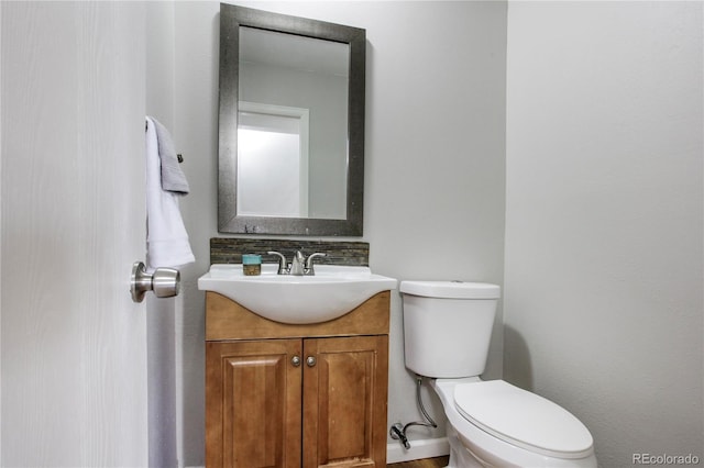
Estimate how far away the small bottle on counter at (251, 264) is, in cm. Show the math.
Endpoints: (251, 253), (251, 275)
Physical span ≈ 8.7 cm
Span in pixels = 275 − 253 = 22 px
Focal length ≈ 360 px
Distance = focal length × physical span ÷ span in pixels = 360 × 8.7 ÷ 22 = 142.4 cm
